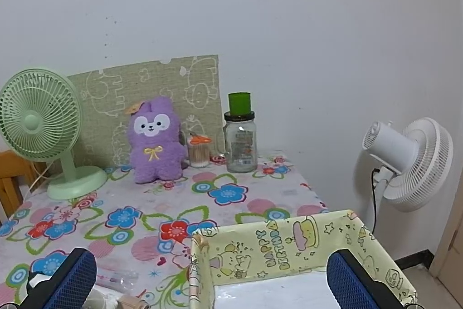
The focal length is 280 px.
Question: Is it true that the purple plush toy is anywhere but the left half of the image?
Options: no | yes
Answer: no

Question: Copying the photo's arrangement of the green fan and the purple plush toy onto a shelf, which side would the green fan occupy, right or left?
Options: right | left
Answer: left

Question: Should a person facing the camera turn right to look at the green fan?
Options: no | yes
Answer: yes

